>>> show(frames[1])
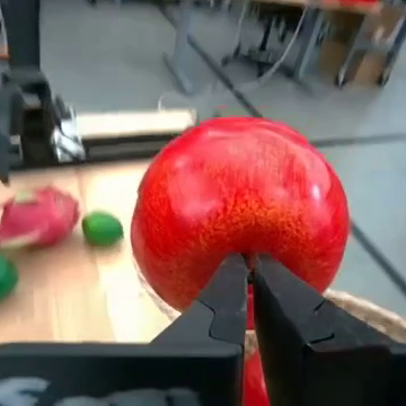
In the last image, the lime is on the left.
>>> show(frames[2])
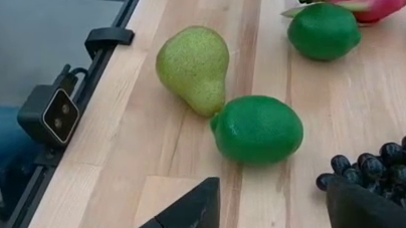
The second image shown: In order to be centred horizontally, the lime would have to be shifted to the left.
